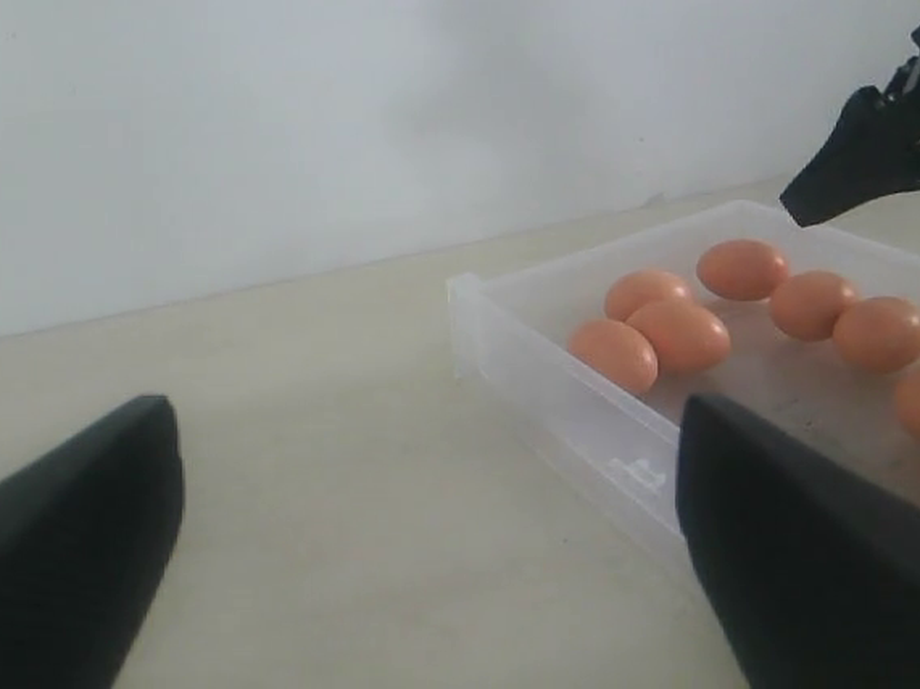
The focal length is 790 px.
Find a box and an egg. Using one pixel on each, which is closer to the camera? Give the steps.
Box: pixel (609, 440), depth ≈ 37.7 cm
Egg: pixel (882, 334), depth ≈ 43.8 cm
Depths: 37.7 < 43.8
Closer to the camera: box
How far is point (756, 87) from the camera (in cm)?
75.3
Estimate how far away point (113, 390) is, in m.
0.557
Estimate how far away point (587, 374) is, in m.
0.376
